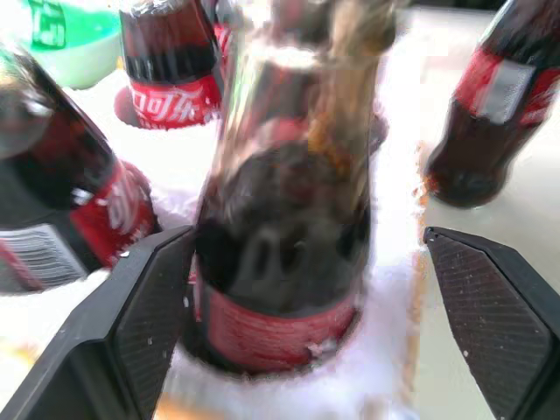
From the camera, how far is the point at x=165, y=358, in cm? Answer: 7.7 cm.
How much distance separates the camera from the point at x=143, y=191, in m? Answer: Close to 0.143 m.
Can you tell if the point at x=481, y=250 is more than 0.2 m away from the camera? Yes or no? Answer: no
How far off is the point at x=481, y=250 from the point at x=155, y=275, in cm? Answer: Approximately 7.2 cm.
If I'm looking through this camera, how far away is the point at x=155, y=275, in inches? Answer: I'd say 2.9 in.
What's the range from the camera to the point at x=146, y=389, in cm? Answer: 6.8 cm from the camera.
